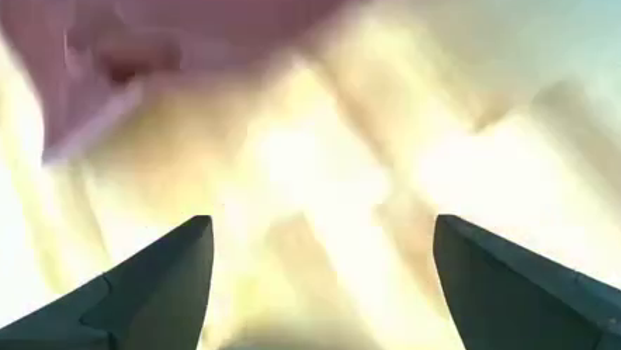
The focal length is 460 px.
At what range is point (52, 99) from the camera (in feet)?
1.085

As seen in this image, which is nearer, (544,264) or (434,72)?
(544,264)

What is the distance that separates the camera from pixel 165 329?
7.5 cm

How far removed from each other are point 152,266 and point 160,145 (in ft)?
0.733

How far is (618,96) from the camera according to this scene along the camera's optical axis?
0.612 feet

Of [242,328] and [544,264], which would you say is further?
[242,328]

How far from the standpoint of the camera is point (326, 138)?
239 millimetres

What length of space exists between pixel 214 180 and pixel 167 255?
7.41 inches

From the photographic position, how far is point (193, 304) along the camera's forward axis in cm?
9.0

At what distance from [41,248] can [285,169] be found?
0.691 feet

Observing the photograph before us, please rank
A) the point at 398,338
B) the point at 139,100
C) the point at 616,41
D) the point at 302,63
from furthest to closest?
the point at 139,100 > the point at 302,63 > the point at 398,338 > the point at 616,41

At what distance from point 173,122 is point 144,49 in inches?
2.24

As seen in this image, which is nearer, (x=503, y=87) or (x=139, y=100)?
(x=503, y=87)

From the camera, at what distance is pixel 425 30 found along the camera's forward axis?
22.2 cm

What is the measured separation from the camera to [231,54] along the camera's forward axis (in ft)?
0.885

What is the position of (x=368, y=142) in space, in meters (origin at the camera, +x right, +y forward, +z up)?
(0.029, 0.229, 0.016)

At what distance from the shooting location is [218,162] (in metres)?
0.268

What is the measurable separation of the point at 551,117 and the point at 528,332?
148mm

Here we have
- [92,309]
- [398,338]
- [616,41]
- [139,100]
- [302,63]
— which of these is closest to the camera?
[92,309]

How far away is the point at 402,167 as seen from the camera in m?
0.221

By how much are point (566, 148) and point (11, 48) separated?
377 mm

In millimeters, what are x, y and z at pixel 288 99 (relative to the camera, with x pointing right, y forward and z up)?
(-12, 251, 42)

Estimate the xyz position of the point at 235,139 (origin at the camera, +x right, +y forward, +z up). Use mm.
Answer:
(-44, 263, 20)
